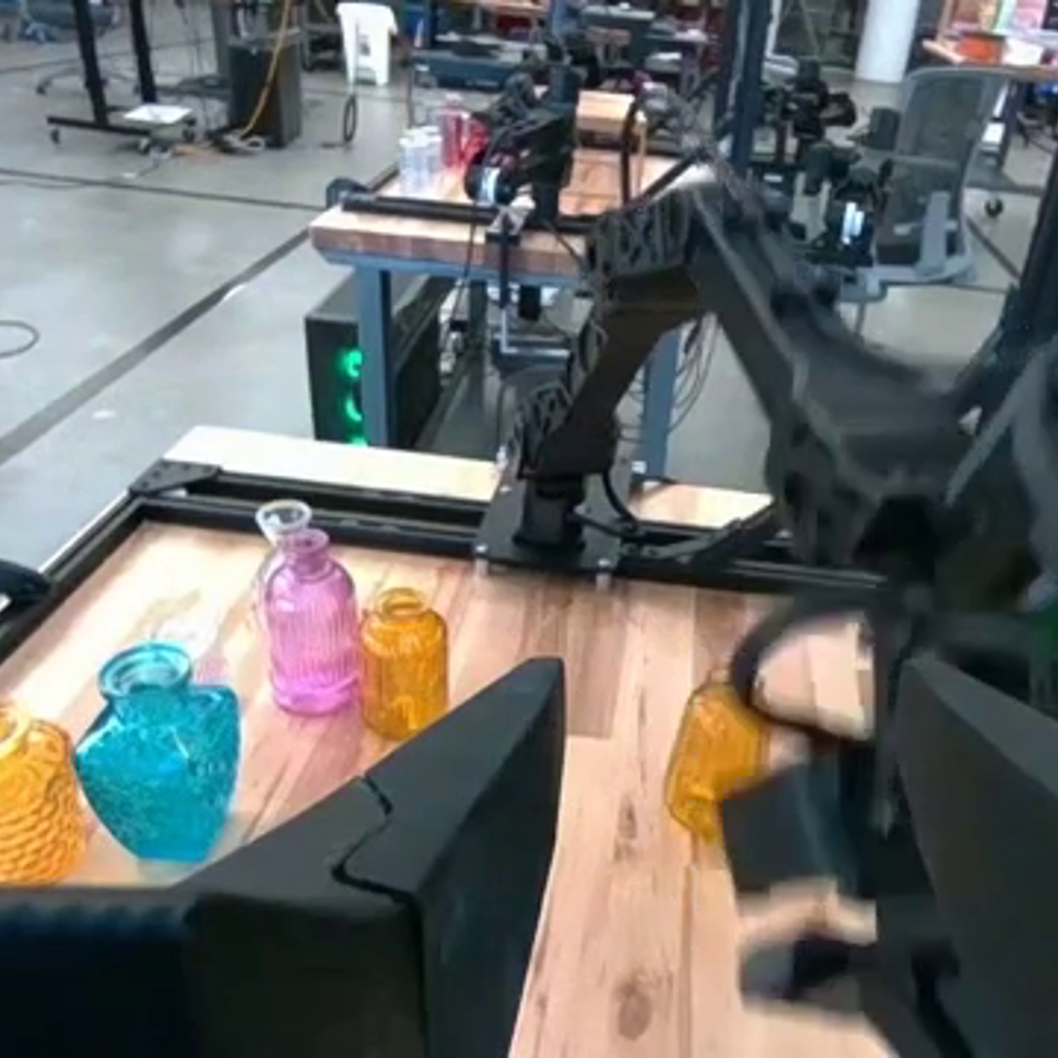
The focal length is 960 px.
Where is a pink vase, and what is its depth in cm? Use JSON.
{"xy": [310, 603], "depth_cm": 63.5}
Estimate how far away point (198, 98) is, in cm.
608.8
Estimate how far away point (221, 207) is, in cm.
491.5
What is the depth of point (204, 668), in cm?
69.5
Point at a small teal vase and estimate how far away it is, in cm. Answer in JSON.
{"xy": [160, 750], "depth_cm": 50.3}
